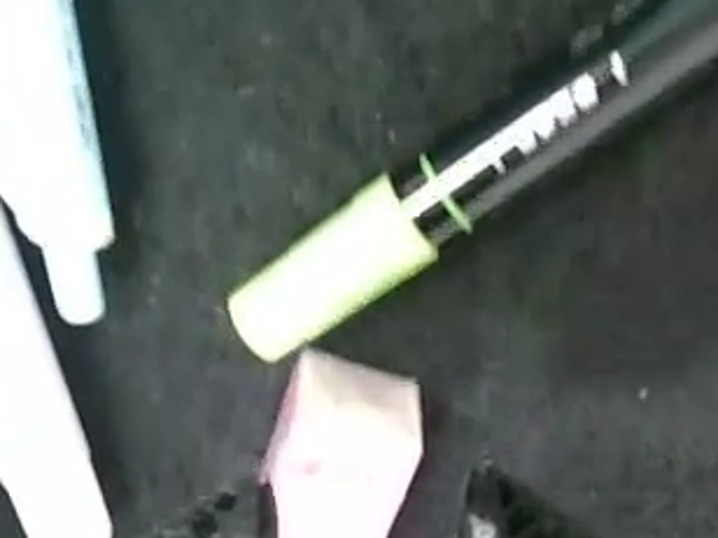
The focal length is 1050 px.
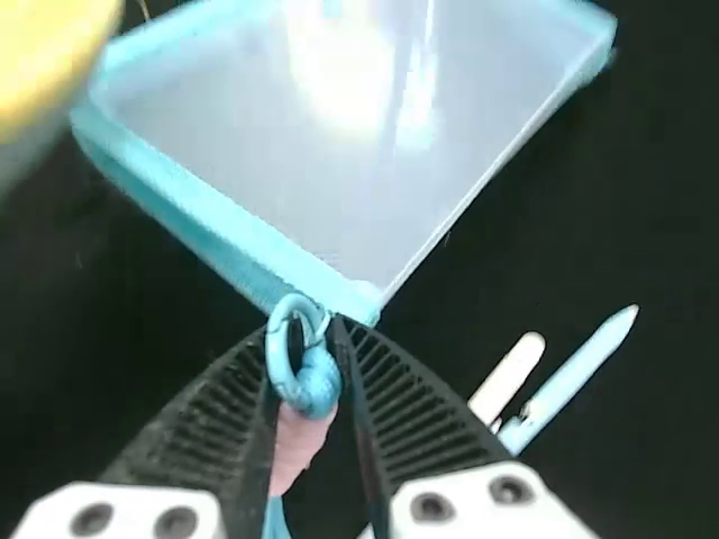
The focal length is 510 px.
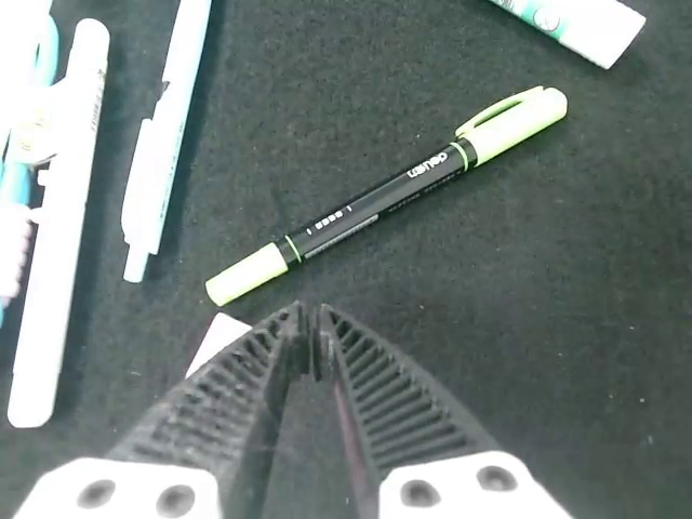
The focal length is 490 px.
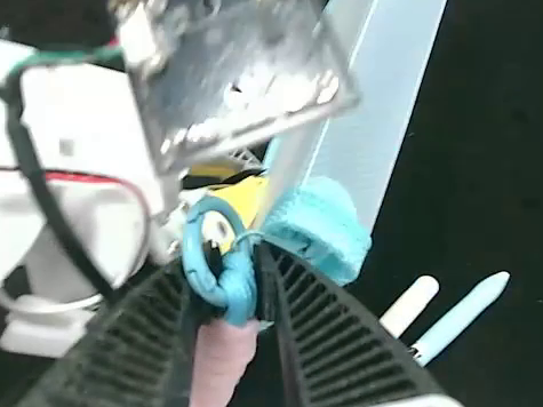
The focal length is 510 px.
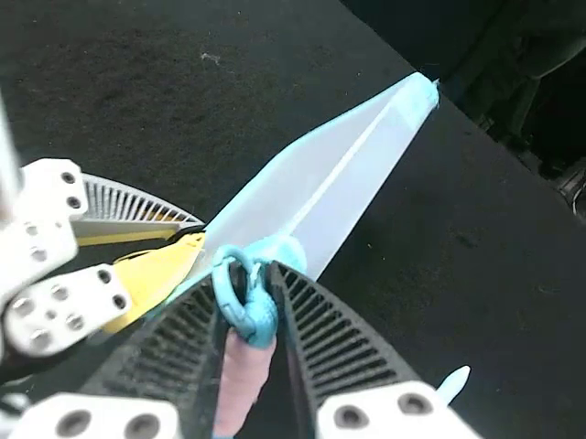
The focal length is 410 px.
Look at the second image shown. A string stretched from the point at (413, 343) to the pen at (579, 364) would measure 0.080 m.
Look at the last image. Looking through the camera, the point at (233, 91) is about 0.377 m away.
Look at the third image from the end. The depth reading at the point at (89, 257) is 0.167 m.
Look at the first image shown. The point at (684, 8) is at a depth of 0.115 m.
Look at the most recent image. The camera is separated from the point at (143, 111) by 0.340 m.
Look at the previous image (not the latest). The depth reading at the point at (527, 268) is 0.291 m.
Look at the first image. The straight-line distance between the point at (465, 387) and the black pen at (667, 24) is 0.052 m.
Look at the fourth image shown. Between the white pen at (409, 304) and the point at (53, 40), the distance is 0.234 m.
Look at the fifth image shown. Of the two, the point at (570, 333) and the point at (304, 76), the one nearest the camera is the point at (570, 333).
